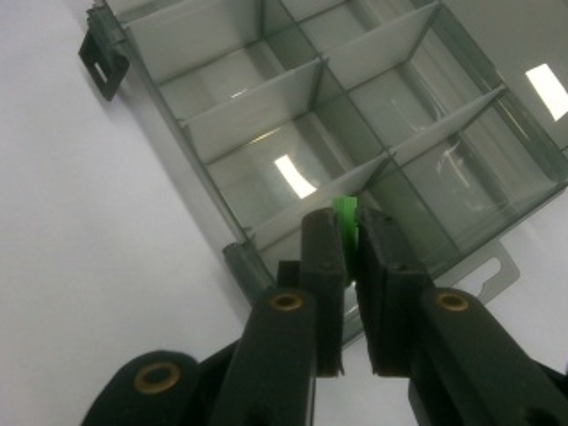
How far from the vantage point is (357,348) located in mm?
166

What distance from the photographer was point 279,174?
0.18m

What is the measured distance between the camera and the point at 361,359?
0.17m

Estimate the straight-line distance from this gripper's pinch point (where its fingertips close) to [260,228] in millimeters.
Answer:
34

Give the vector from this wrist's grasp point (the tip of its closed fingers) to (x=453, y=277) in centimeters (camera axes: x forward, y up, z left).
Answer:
(2.6, -1.7, -4.6)

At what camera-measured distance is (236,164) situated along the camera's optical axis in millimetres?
183

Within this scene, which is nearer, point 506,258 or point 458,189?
point 506,258

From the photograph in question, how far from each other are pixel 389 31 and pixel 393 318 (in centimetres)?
13.6

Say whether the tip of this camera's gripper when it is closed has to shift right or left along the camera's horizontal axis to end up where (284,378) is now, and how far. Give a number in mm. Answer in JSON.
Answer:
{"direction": "left", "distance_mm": 16}

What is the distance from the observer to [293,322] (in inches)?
2.49

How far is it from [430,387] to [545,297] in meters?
0.15

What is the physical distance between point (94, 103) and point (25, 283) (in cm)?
8.5

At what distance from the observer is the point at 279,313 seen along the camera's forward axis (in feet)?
0.22

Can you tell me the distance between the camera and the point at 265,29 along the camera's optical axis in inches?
7.58

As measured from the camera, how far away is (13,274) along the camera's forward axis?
16.7 centimetres

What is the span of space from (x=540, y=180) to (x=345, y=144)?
4.08 inches

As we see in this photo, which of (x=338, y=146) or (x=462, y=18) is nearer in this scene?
(x=338, y=146)

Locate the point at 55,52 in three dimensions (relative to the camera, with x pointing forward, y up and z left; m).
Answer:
(0.194, 0.078, 0.110)

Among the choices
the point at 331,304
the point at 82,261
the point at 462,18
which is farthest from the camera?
the point at 462,18

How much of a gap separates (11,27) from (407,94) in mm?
199

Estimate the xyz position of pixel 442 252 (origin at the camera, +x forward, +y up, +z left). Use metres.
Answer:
(0.146, -0.016, -0.062)

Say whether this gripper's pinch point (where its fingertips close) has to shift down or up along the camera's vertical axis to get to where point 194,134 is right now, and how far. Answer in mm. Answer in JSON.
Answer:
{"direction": "up", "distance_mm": 37}

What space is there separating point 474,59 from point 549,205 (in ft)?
0.28

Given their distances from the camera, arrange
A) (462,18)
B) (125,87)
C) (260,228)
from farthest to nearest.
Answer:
(462,18) → (125,87) → (260,228)

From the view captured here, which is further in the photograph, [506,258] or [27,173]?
[27,173]

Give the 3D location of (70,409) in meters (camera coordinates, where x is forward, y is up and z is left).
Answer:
(0.155, -0.076, 0.083)

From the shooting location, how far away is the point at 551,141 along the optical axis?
0.15 m
